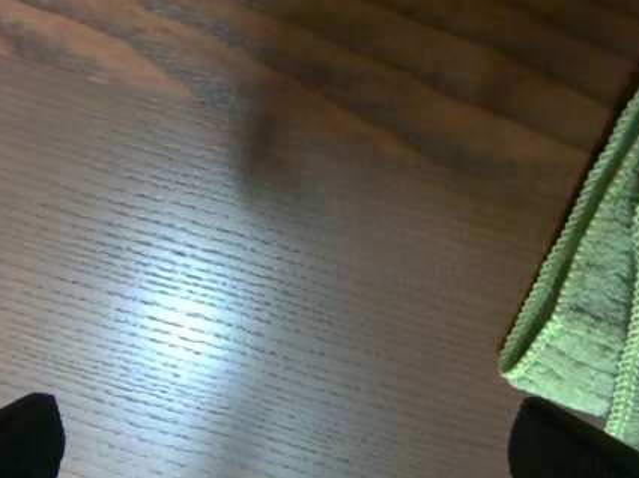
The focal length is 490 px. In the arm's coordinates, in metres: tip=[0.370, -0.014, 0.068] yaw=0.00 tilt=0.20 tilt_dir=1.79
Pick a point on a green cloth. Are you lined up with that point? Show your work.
Green cloth: pixel (632, 344)
Where the gripper would land: (288, 285)
Offset right in the picture ≈ 0.107 m
Offset up in the picture ≈ -0.010 m
Picture right, in the arm's axes = (cos(yaw), sin(yaw)) = (cos(0.00), sin(0.00)) = (1.000, 0.000)
Picture up, in the arm's axes = (-sin(yaw), cos(yaw)) = (0.000, 1.000)
Move = offset right × picture right + offset up × picture up = 0.107 × (1.000, 0.000) + (-0.010) × (0.000, 1.000) = (0.107, -0.010) m
Target = tip + move = (0.370, -0.014) + (0.107, -0.010) = (0.477, -0.024) m
Distance to move = √(0.107² + (-0.010)²) = 0.107 m
Lined up (within 0.02 m)? 0.107 ≥ 0.02, so no
